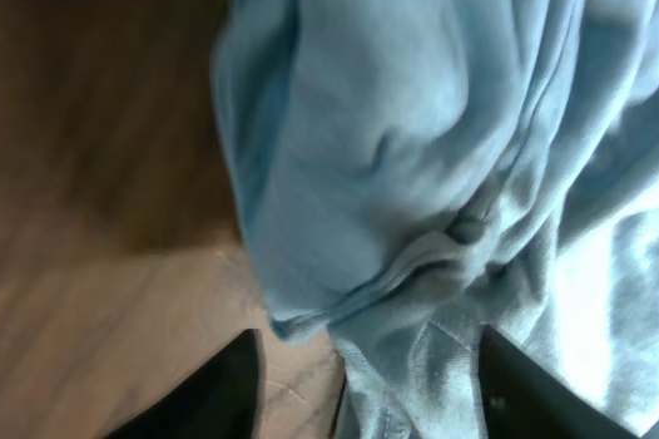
To center the thin fabric located at <496, 142> on the gripper's axis, what sideways and vertical motion is required?
Correction is 3.5 centimeters to the right and 4.2 centimeters up.

Along the viewing direction, how far away is the thin fabric located at <496, 142>?
Its depth is about 11.0 centimeters.

